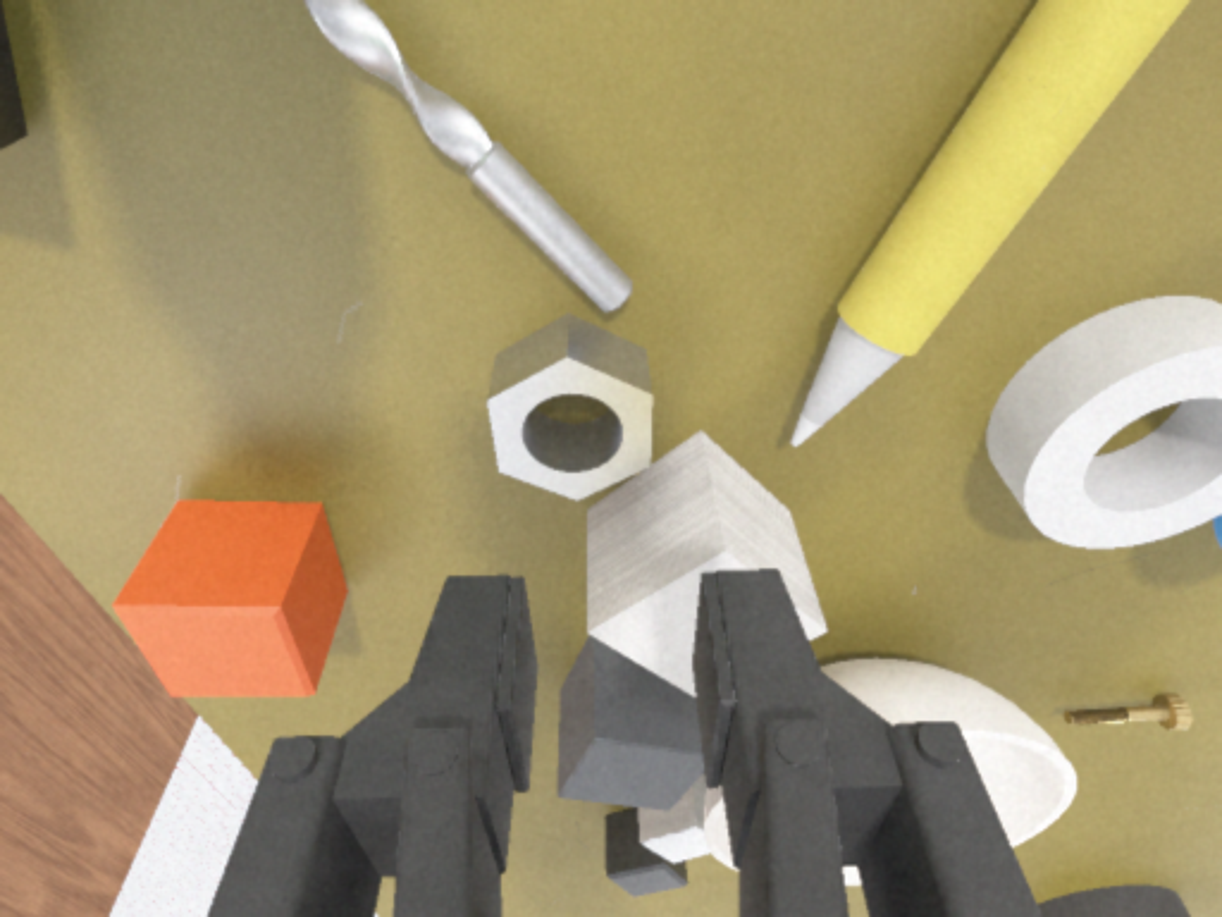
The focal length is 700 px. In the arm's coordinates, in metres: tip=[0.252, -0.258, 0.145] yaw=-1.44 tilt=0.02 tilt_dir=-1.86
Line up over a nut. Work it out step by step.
Nut: pixel (571, 445)
Going straight down, the gripper lands at: (603, 373)
Gap right in the picture ≈ -0.008 m
Gap up in the picture ≈ -0.014 m
Picture right, in the arm's axes = (cos(yaw), sin(yaw)) = (cos(-1.44), sin(-1.44)) = (0.130, -0.991)
Picture up, in the arm's axes = (-sin(yaw), cos(yaw)) = (0.991, 0.130)
Move = gap right × picture right + gap up × picture up = -0.008 × (0.130, -0.991) + (-0.014) × (0.991, 0.130) = (-0.015, 0.006) m
Goal = tip + move = (0.252, -0.258) + (-0.015, 0.006) = (0.237, -0.252) m
Distance to move = √((-0.015)² + 0.006²) = 0.016 m
Lined up to begin with (within 0.02 m)? 0.016 < 0.02, so yes
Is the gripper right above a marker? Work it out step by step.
Marker: pixel (984, 182)
Going straight down, the gripper lands at: (603, 373)
Gap right in the picture ≈ 0.061 m
Gap up in the picture ≈ 0.044 m
Picture right, in the arm's axes = (cos(yaw), sin(yaw)) = (cos(-1.44), sin(-1.44)) = (0.130, -0.991)
Picture up, in the arm's axes = (-sin(yaw), cos(yaw)) = (0.991, 0.130)
Move = gap right × picture right + gap up × picture up = 0.061 × (0.130, -0.991) + 0.044 × (0.991, 0.130) = (0.052, -0.055) m
Goal = tip + move = (0.252, -0.258) + (0.052, -0.055) = (0.304, -0.313) m
Distance to move = √(0.052² + (-0.055)²) = 0.076 m
Lined up (within 0.02 m)? 0.076 ≥ 0.02, so no
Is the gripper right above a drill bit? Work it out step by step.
Drill bit: pixel (476, 151)
Going straight down, the gripper lands at: (603, 373)
Gap right in the picture ≈ -0.021 m
Gap up in the picture ≈ 0.048 m
Picture right, in the arm's axes = (cos(yaw), sin(yaw)) = (cos(-1.44), sin(-1.44)) = (0.130, -0.991)
Picture up, in the arm's axes = (-sin(yaw), cos(yaw)) = (0.991, 0.130)
Move = gap right × picture right + gap up × picture up = -0.021 × (0.130, -0.991) + 0.048 × (0.991, 0.130) = (0.045, 0.027) m
Goal = tip + move = (0.252, -0.258) + (0.045, 0.027) = (0.297, -0.231) m
Distance to move = √(0.045² + 0.027²) = 0.052 m
Lined up (within 0.02 m)? 0.052 ≥ 0.02, so no
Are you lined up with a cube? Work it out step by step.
Cube: pixel (679, 543)
Going straight down, the gripper lands at: (603, 373)
Gap right in the picture ≈ 0.014 m
Gap up in the picture ≈ -0.024 m
Picture right, in the arm's axes = (cos(yaw), sin(yaw)) = (cos(-1.44), sin(-1.44)) = (0.130, -0.991)
Picture up, in the arm's axes = (-sin(yaw), cos(yaw)) = (0.991, 0.130)
Move = gap right × picture right + gap up × picture up = 0.014 × (0.130, -0.991) + (-0.024) × (0.991, 0.130) = (-0.022, -0.017) m
Goal = tip + move = (0.252, -0.258) + (-0.022, -0.017) = (0.230, -0.275) m
Distance to move = √((-0.022)² + (-0.017)²) = 0.028 m
Lined up (within 0.02 m)? 0.028 ≥ 0.02, so no
